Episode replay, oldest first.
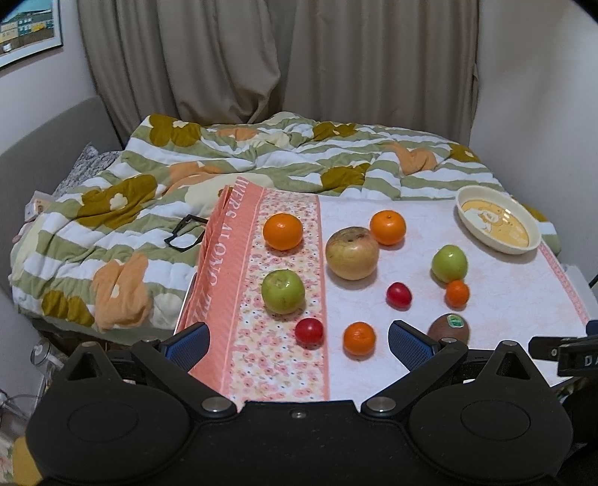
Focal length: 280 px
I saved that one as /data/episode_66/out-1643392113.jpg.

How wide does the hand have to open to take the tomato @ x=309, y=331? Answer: around 3.2 cm
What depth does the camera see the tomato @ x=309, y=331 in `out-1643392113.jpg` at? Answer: around 30.4 cm
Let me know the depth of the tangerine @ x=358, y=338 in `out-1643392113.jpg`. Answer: around 28.6 cm
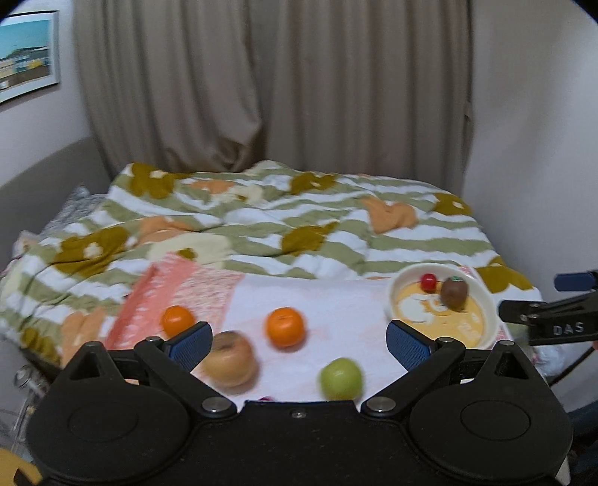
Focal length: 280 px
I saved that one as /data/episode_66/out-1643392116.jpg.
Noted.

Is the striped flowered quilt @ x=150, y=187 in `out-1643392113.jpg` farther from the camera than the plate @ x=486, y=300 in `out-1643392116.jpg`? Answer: yep
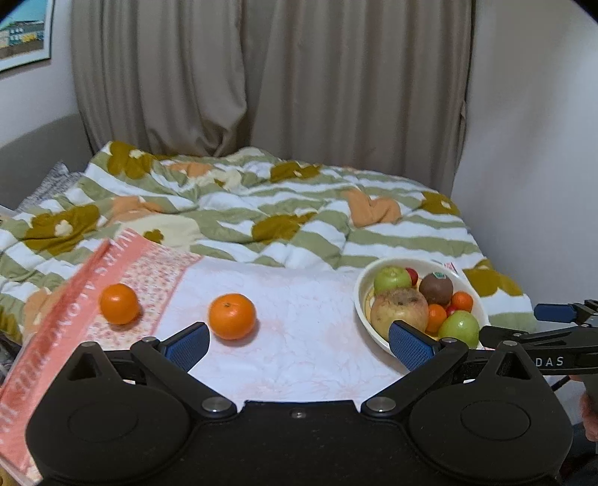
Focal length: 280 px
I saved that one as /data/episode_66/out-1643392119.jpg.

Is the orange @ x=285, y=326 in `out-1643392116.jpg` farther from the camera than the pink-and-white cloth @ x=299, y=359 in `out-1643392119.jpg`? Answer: yep
